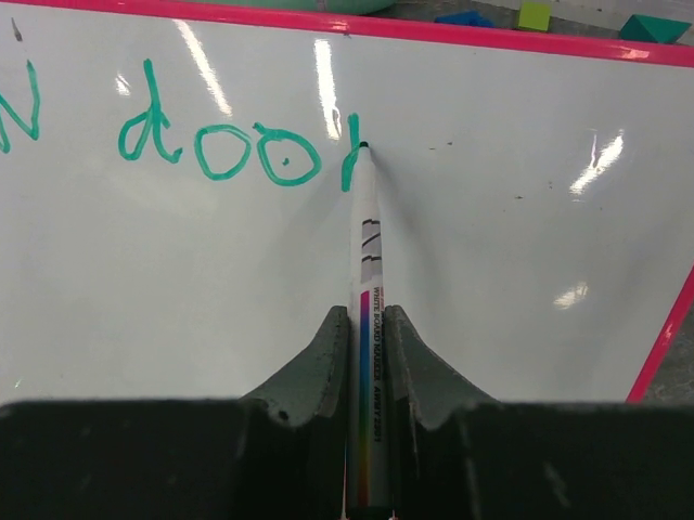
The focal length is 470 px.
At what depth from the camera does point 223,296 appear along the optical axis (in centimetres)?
23.2

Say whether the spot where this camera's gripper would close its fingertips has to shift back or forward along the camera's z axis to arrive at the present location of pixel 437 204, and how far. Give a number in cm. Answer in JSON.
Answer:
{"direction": "forward", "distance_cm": 3.5}

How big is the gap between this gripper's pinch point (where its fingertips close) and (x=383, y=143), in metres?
0.068

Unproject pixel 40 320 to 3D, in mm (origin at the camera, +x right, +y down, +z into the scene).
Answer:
(-172, 34, 271)

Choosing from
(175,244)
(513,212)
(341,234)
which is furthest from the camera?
(175,244)

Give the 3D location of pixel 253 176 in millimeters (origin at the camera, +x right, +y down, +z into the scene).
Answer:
(-38, -35, 196)

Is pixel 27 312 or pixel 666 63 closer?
pixel 666 63

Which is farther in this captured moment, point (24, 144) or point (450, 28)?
point (24, 144)

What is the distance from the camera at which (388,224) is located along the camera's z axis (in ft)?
0.634

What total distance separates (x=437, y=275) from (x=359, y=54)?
9.4cm

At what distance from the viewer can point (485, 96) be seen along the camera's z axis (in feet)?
0.529

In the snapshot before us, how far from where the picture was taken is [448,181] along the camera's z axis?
17.9cm

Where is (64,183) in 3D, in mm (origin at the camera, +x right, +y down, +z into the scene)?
(-128, -35, 220)

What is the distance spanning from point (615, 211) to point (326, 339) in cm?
12.7

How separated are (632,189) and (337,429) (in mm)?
147

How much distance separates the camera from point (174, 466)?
33 millimetres

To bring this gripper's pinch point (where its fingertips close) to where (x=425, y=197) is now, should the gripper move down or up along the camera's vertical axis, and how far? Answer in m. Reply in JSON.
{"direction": "up", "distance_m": 0.042}

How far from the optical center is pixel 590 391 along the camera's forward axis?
21.5cm

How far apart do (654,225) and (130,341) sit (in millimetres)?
261

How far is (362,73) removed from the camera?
0.166m

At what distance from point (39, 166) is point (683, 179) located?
0.874 ft

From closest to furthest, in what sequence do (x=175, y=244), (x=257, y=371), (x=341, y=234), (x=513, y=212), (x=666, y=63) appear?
(x=666, y=63)
(x=513, y=212)
(x=341, y=234)
(x=175, y=244)
(x=257, y=371)

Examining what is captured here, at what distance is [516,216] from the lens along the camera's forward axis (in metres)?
0.180

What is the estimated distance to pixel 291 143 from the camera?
0.185 m

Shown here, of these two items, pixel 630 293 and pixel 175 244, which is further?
pixel 175 244

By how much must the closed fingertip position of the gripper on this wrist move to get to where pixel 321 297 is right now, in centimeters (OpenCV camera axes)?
(-1.9, 0.0, 7.0)

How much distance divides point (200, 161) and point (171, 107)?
23mm
